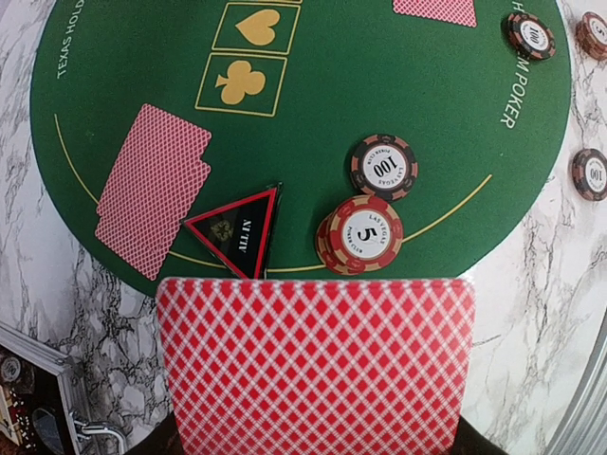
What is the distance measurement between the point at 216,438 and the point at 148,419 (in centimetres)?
21.7

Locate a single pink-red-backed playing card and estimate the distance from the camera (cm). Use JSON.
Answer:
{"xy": [313, 365], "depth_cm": 5.7}

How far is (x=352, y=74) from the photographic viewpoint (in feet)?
0.61

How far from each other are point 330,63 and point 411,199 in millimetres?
101

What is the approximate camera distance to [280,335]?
0.187ft

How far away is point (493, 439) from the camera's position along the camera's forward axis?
0.635 ft

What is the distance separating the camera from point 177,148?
19.6 centimetres

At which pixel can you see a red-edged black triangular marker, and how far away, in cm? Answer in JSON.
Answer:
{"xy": [237, 230], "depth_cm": 18.5}

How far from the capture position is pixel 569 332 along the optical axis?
7.31 inches

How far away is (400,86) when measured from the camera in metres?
0.18

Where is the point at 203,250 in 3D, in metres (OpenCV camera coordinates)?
(-0.068, 0.011, 0.198)

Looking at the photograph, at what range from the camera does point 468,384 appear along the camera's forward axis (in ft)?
0.63

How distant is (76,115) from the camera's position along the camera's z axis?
0.658ft

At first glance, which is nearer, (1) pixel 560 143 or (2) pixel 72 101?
(1) pixel 560 143

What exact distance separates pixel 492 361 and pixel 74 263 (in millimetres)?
327

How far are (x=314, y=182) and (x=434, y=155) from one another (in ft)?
0.25

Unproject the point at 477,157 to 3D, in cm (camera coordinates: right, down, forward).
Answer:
(10.9, -4.9, 18.3)

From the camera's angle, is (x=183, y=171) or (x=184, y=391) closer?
(x=184, y=391)

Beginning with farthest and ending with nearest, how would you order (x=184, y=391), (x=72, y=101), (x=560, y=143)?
(x=72, y=101), (x=560, y=143), (x=184, y=391)
